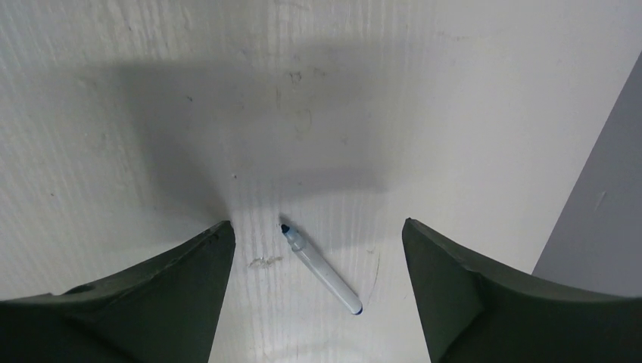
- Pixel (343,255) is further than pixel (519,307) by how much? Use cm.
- roughly 12.3 cm
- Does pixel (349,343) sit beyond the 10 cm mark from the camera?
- yes
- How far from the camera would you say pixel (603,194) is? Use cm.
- roughly 23.3 cm
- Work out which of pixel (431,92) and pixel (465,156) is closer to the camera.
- pixel (431,92)
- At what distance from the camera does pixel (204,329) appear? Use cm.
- roughly 11.0 cm
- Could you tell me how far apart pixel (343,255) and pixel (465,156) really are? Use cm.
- roughly 8.5 cm
